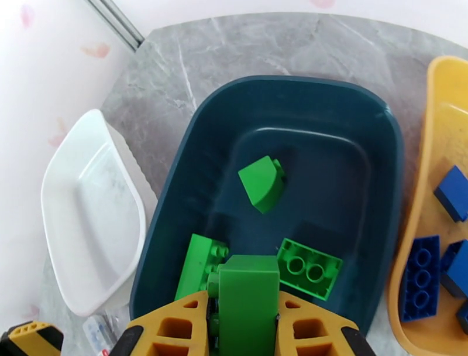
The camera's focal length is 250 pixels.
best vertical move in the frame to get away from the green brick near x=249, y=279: down
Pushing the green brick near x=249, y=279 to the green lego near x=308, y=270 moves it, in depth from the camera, farther
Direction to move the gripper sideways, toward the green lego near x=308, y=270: right.
